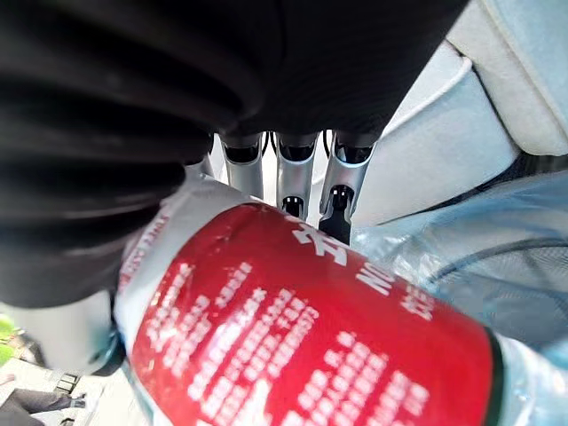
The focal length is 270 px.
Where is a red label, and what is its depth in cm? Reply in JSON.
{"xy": [272, 326], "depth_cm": 6.5}
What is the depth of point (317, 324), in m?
0.07
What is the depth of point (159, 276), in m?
0.07
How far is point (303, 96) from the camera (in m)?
0.07
